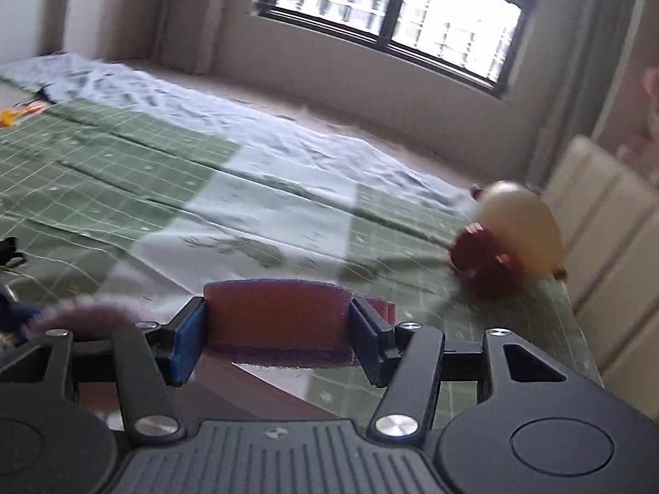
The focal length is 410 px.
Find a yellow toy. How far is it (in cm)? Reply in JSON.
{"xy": [517, 234], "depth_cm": 65.5}
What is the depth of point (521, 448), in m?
0.045
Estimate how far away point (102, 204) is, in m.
0.659
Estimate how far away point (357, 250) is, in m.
0.721
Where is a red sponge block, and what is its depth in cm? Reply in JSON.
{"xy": [277, 311], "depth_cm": 12.0}
